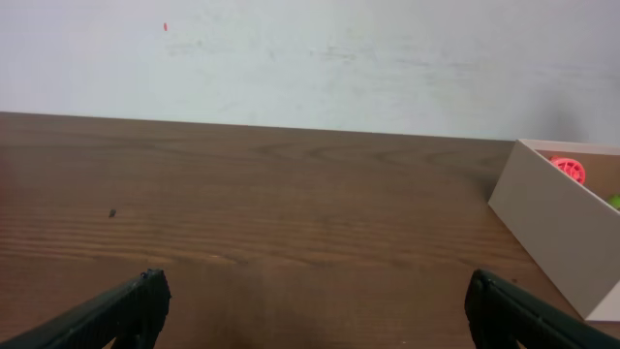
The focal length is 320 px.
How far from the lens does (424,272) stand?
328mm

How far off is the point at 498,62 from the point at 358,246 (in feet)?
1.495

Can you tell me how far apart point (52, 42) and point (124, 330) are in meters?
0.624

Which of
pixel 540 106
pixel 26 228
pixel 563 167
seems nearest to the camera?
pixel 26 228

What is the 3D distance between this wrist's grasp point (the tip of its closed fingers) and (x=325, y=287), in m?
0.220

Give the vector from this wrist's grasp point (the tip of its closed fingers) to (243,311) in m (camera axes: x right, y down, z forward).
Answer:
(-0.059, 0.085, 0.177)

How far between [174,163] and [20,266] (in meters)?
0.214

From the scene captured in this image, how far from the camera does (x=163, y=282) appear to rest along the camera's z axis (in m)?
0.096

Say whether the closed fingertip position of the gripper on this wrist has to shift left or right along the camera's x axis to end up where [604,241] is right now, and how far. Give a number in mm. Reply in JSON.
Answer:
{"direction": "right", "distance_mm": 258}

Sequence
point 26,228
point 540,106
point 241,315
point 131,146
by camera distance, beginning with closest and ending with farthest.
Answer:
point 241,315, point 26,228, point 131,146, point 540,106

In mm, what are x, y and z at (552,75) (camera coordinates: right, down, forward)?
(451, -189, 585)

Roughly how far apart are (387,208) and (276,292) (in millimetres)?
194

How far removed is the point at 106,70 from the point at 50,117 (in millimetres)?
143

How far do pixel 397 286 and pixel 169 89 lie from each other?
495 mm

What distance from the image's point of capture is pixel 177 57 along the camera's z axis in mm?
528

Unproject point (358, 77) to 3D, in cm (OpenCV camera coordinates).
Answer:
(8.3, -17.7, 56.5)

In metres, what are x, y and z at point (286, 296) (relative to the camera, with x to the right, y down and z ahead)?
(-0.024, 0.111, 0.290)

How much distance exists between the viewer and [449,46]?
0.545 meters

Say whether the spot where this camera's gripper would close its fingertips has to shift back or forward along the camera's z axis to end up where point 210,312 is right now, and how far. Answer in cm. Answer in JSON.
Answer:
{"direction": "forward", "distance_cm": 17.4}

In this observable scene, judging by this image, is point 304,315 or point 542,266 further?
point 542,266

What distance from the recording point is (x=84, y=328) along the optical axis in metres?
0.064

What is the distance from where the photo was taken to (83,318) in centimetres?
6.5

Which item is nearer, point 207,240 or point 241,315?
point 241,315

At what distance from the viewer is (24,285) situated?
276 millimetres

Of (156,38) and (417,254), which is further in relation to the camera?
(156,38)

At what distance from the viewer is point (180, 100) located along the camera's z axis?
56.8cm

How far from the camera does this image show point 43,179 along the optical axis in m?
0.408
